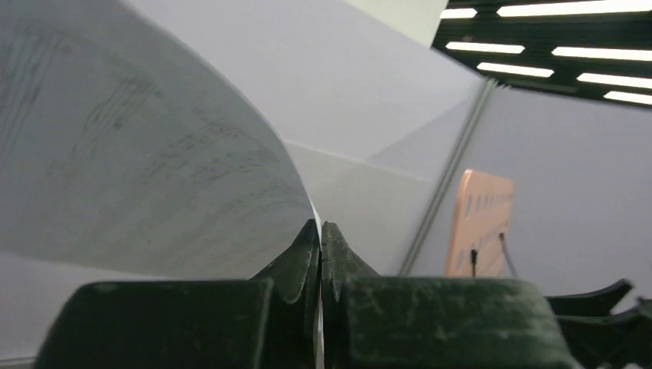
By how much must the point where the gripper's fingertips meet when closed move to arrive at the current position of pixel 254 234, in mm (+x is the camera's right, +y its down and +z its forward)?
(-41, 11, 56)

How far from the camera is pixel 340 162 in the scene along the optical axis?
0.912 meters

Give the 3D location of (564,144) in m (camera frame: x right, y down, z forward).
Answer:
(0.602, -0.107, 0.828)

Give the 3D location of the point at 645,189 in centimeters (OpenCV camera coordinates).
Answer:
(67.6, 0.6, 69.5)

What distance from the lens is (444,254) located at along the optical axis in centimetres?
107.9

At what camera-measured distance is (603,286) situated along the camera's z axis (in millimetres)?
724

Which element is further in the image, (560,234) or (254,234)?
(560,234)

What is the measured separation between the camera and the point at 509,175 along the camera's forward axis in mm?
929

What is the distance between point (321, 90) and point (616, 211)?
2.357 feet

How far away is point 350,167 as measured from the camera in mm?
932

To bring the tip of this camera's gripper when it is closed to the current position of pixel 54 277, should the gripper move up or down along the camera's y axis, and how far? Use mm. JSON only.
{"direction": "down", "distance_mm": 171}

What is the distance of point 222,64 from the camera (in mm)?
672

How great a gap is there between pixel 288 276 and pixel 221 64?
679 millimetres

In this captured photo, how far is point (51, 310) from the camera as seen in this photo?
706mm

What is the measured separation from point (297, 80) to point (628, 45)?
2806 millimetres

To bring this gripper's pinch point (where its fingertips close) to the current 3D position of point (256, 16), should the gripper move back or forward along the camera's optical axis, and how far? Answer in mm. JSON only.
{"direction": "forward", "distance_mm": 519}

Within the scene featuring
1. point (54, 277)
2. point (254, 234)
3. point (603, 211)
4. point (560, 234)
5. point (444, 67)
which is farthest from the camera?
point (444, 67)

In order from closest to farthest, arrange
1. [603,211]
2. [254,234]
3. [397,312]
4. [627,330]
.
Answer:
[397,312] → [254,234] → [627,330] → [603,211]

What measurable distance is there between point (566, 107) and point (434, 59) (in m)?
0.355

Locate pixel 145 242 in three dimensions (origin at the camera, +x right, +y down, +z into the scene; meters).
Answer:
(-0.106, 0.033, 0.195)

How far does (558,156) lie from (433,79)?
1.251 ft

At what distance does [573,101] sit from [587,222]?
30.4 centimetres

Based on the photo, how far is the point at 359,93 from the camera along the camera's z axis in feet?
2.797

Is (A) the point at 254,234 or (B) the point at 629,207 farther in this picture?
(B) the point at 629,207

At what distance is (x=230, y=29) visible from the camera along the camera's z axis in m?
0.655

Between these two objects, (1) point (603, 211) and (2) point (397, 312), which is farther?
(1) point (603, 211)

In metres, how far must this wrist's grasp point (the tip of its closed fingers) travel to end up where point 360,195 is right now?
0.849
